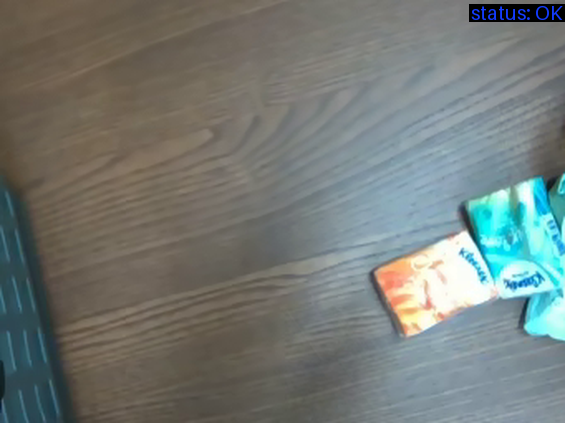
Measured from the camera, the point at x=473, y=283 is 37 cm away.
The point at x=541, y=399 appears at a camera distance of 39 cm.
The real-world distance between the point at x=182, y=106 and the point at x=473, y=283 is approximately 26 cm.
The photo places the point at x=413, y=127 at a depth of 42 cm.
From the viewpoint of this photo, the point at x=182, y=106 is 44 cm away.
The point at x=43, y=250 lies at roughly 44 cm from the camera.
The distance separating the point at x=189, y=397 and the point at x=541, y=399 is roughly 26 cm.
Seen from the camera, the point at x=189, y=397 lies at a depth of 42 cm.
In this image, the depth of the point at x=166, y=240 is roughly 43 cm.
